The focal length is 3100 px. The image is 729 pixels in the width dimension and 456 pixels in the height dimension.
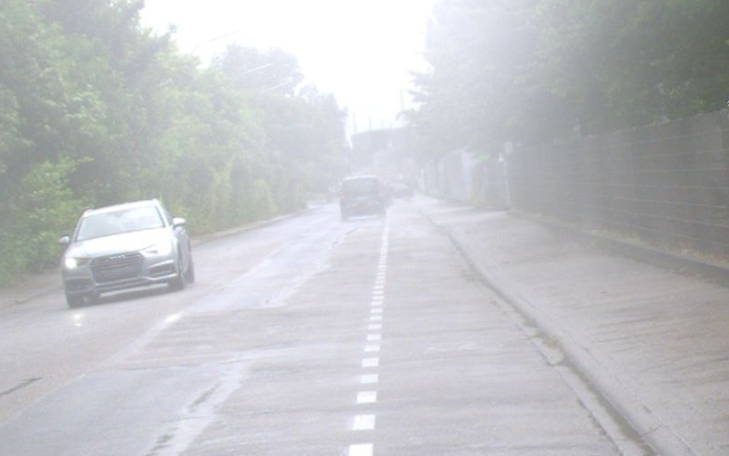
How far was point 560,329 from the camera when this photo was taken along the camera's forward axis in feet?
95.0

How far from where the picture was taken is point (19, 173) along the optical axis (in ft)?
207

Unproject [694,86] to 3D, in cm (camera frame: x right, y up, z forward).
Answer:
(468, 200, 4382)

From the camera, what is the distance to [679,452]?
52.2 feet

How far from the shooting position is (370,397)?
21.1 metres

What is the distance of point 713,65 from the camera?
120 ft

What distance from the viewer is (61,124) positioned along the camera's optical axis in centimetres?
6793

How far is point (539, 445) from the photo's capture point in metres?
16.7

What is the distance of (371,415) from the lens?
1939 cm

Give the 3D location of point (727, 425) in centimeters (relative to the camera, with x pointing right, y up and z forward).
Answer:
(197, -107, 1676)

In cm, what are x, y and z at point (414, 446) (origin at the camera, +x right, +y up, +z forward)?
(28, -121, 1722)

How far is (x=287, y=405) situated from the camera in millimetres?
20535
